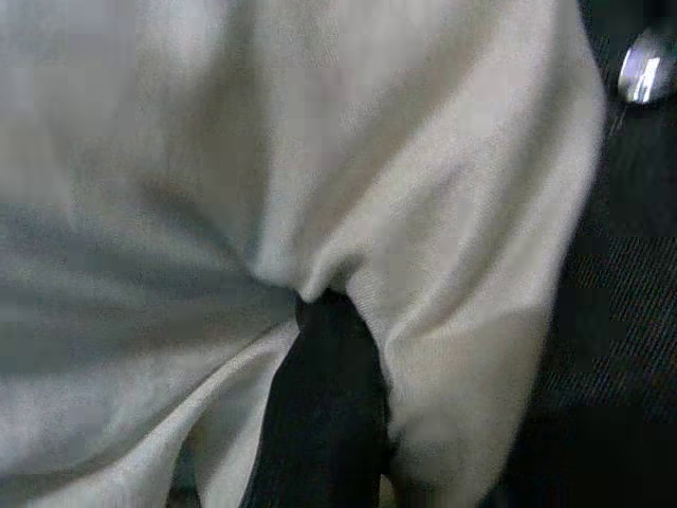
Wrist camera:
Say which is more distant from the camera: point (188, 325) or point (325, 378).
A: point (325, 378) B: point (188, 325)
B
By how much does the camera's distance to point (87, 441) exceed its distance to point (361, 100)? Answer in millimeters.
24 millimeters.
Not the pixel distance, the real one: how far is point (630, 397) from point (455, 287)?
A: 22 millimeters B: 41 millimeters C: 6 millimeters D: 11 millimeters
B
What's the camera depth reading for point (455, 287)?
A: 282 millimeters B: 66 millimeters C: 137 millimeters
B
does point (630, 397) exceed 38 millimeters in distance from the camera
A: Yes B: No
A
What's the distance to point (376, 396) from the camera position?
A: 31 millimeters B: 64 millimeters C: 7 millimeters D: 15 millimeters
B
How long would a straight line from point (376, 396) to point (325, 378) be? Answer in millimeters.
8 millimeters.
